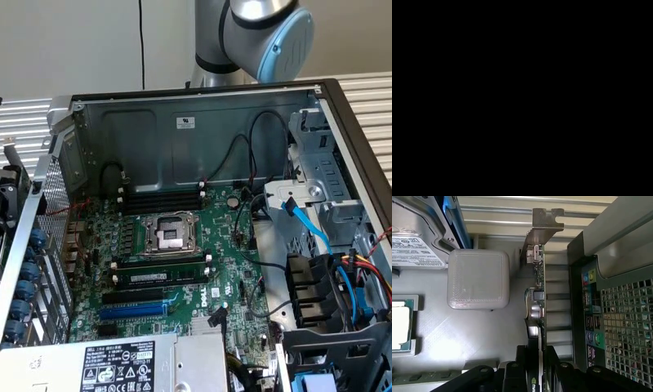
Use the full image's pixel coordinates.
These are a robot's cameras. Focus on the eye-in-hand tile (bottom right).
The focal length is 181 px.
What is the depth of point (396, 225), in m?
0.10
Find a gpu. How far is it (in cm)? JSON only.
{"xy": [537, 295], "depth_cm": 13.6}
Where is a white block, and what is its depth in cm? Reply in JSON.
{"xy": [477, 278], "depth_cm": 8.1}
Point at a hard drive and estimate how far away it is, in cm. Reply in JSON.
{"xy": [403, 241], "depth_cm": 12.7}
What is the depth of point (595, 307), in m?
0.20
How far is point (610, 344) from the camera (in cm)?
17.2
